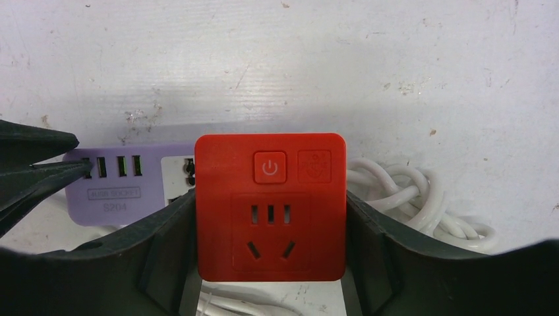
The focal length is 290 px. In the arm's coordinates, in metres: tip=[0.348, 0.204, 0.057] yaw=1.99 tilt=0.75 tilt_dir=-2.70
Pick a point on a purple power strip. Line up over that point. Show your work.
Purple power strip: pixel (119, 193)
Going straight down, the gripper lands at: (271, 192)
Error right in the picture ≈ -0.094 m
Error up in the picture ≈ -0.007 m
Picture right, in the arm's axes = (cos(yaw), sin(yaw)) = (cos(1.99), sin(1.99)) = (-0.407, 0.913)
Picture up, in the arm's axes = (-sin(yaw), cos(yaw)) = (-0.913, -0.407)
Move = error right × picture right + error up × picture up = -0.094 × (-0.407, 0.913) + (-0.007) × (-0.913, -0.407) = (0.045, -0.083) m
Goal = tip + move = (0.348, 0.204) + (0.045, -0.083) = (0.393, 0.121) m
Length of the move = √(0.045² + (-0.083)²) = 0.094 m
Lined up before moving (within 0.02 m)? 0.094 ≥ 0.02, so no
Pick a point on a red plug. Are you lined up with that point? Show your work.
Red plug: pixel (270, 176)
Going straight down, the gripper lands at: (271, 192)
Error right in the picture ≈ 0.001 m
Error up in the picture ≈ 0.017 m
Picture right, in the arm's axes = (cos(yaw), sin(yaw)) = (cos(1.99), sin(1.99)) = (-0.407, 0.913)
Picture up, in the arm's axes = (-sin(yaw), cos(yaw)) = (-0.913, -0.407)
Move = error right × picture right + error up × picture up = 0.001 × (-0.407, 0.913) + 0.017 × (-0.913, -0.407) = (-0.016, -0.006) m
Goal = tip + move = (0.348, 0.204) + (-0.016, -0.006) = (0.332, 0.198) m
Length of the move = √((-0.016)² + (-0.006)²) = 0.017 m
Lined up (within 0.02 m)? 0.017 < 0.02, so yes
